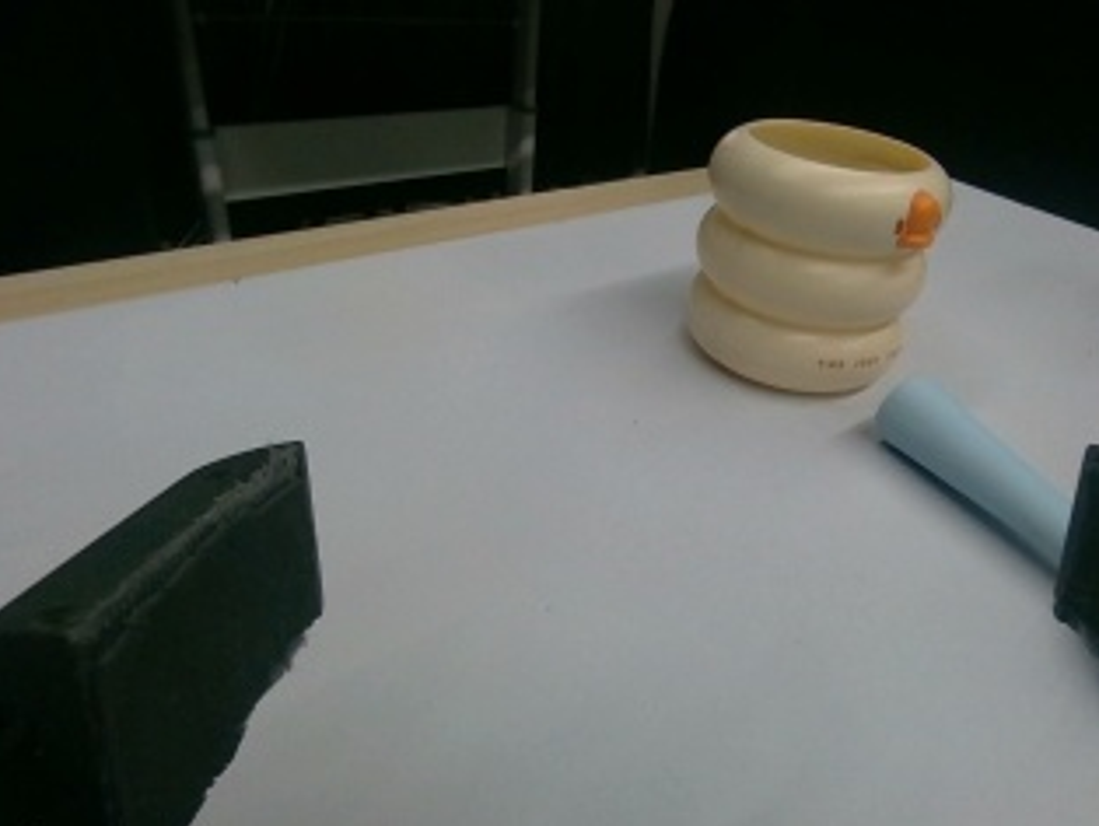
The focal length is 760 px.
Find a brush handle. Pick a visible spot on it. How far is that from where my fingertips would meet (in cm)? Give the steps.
Where the fingertips would meet: pixel (684, 470), depth ≈ 11.4 cm
Brush handle: pixel (932, 428), depth ≈ 29.4 cm
Ahead = object depth − fingertip depth = 29.4 − 11.4 = 18.0 cm
Right of the fingertips ≈ 11.2 cm
Down from the fingertips ≈ -0.4 cm
Straight-line distance = √(ahead² + right² + down²) = √(18.0² + 11.2² + (-0.4)²) = 21.2 cm
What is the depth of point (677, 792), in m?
0.185
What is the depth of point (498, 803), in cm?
17.7
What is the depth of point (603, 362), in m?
0.349
